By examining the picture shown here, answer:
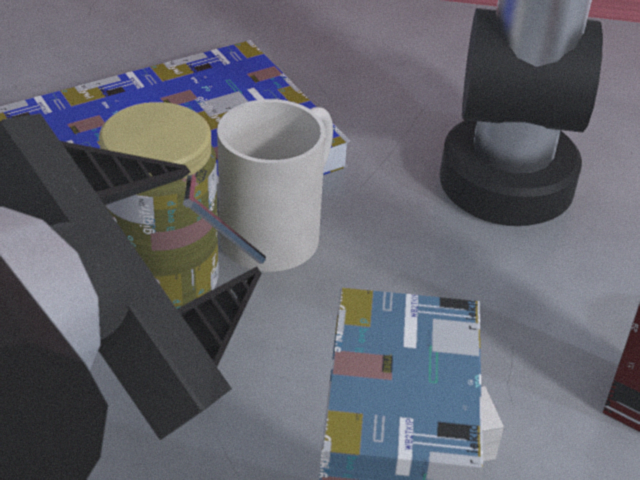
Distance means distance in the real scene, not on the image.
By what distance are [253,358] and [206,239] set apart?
0.080 m

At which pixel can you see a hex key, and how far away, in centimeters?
(217, 222), 58.3 centimeters

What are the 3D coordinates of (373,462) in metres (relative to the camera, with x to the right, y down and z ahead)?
(0.021, 0.087, 0.427)

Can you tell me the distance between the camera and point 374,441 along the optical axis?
429 millimetres

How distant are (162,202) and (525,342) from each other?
24.9cm

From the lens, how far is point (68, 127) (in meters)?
0.813

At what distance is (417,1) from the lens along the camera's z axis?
3.371ft

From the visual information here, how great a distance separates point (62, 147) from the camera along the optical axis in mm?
486

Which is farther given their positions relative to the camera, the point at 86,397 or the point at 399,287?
the point at 399,287

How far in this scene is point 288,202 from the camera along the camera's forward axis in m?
0.706

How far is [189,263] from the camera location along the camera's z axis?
2.236ft

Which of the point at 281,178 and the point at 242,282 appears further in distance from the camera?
the point at 281,178

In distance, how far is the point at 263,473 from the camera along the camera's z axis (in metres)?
0.619

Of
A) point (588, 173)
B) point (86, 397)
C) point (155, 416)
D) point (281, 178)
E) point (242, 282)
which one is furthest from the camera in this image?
point (588, 173)

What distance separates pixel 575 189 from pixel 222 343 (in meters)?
0.380

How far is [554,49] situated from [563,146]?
0.113 m

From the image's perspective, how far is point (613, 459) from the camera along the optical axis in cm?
63.8

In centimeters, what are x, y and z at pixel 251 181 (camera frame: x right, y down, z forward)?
(-4.3, -3.7, 69.4)
